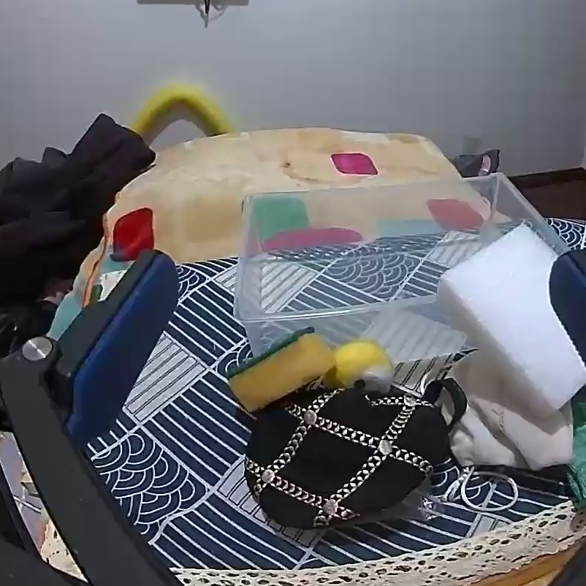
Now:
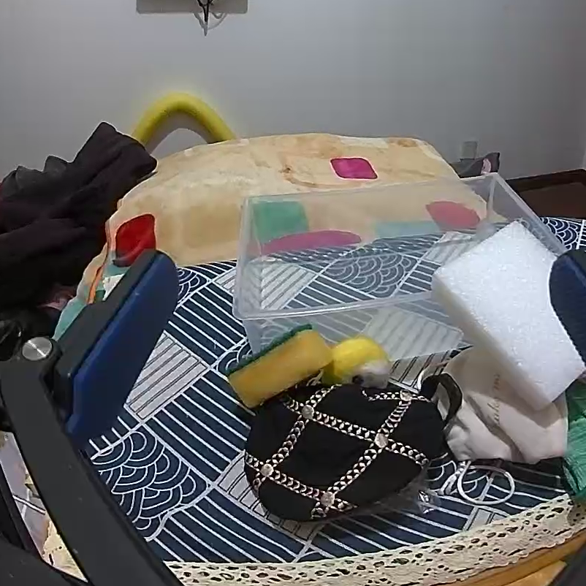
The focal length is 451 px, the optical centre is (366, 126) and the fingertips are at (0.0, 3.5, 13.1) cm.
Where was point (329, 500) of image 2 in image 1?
[332, 507]
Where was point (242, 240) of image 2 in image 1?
[243, 237]
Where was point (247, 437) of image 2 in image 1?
[247, 441]
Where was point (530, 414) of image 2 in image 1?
[535, 421]
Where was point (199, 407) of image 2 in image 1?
[198, 409]
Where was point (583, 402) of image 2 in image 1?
out of view
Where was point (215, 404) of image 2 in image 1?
[214, 407]
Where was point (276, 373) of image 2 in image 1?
[278, 377]
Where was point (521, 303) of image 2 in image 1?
[526, 308]
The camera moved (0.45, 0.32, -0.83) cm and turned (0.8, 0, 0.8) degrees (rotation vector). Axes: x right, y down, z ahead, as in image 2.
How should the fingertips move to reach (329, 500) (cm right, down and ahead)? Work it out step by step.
Match in image 1: (332, 507)
Lens distortion: too large to triangulate
Estimated depth ≈ 17.2 cm
Right of the camera ≈ -1.9 cm
Down from the camera ≈ 19.3 cm
From the fingertips = (right, down, depth) - fingertips = (-1.9, 19.3, 17.2) - (0.0, 3.5, 13.1) = (-1.9, 15.8, 4.1) cm
Between the fingers? no
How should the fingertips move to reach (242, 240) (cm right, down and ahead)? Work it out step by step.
Match in image 1: (243, 237)
Lens distortion: small
Corrected for the turn = (243, 237) rotated by (-0.8, 0, -0.8) degrees = (244, 245)
Shift in y = 245 - 240 = 5 px, too small to triangulate
Estimated depth ≈ 35.0 cm
Right of the camera ≈ -10.1 cm
Down from the camera ≈ 9.3 cm
From the fingertips = (right, down, depth) - fingertips = (-10.1, 9.3, 35.0) - (0.0, 3.5, 13.1) = (-10.1, 5.8, 21.9) cm
Between the fingers? no
